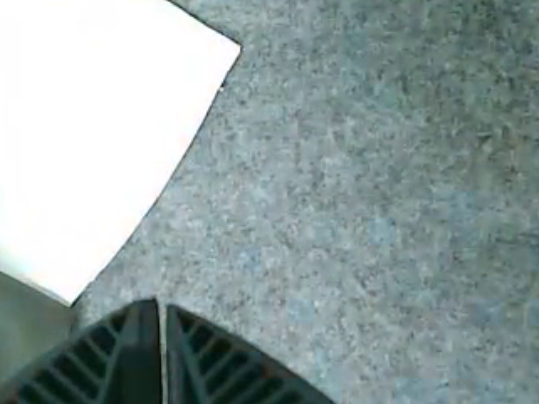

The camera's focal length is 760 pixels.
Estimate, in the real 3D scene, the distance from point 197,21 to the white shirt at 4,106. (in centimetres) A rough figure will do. 7
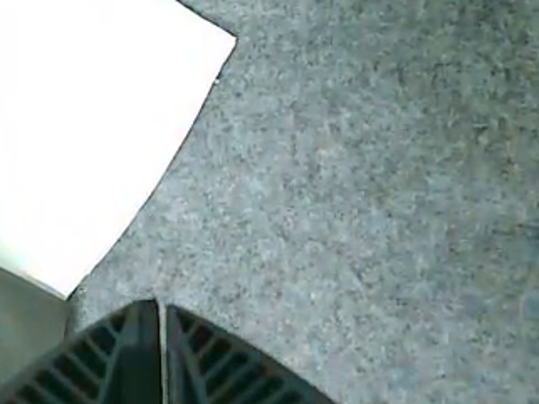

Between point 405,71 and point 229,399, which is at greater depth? point 405,71
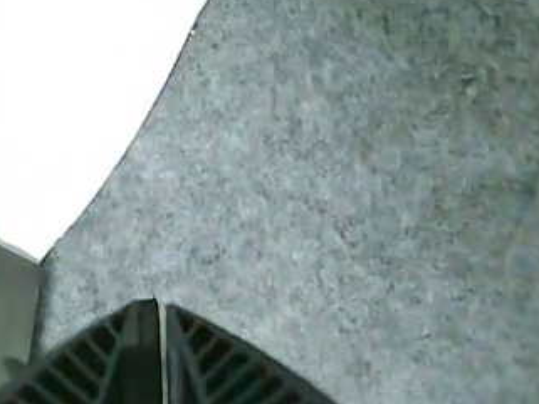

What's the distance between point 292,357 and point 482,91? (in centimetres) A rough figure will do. 10
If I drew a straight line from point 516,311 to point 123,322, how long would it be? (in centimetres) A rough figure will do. 16
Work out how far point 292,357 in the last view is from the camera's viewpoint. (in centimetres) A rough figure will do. 25
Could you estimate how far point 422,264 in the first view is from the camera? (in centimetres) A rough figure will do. 25
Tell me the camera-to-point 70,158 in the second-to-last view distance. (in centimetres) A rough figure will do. 24
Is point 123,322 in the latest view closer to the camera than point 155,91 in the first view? Yes.
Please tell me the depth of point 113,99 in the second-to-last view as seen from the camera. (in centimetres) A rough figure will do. 24
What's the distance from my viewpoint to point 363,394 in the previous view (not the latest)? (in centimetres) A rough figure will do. 26
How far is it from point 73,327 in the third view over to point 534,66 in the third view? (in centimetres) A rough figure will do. 16
